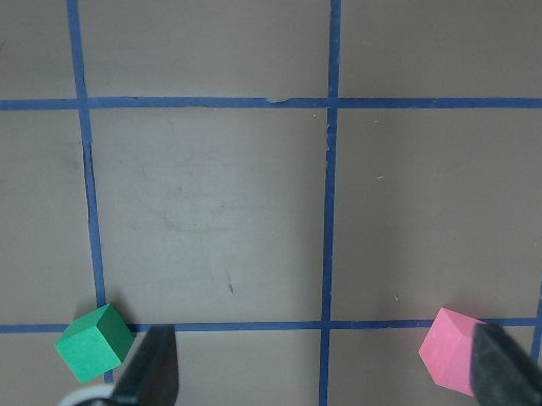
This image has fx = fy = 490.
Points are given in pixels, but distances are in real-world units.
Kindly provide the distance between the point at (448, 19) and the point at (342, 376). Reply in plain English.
Straight line: 38.8 cm.
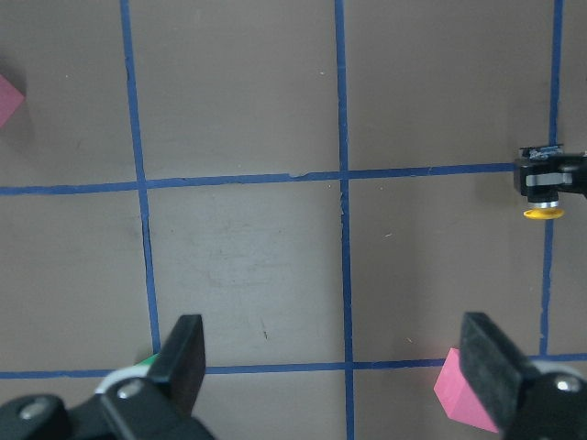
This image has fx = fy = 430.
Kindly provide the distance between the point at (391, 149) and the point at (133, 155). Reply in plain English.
Straight line: 30.0 cm.
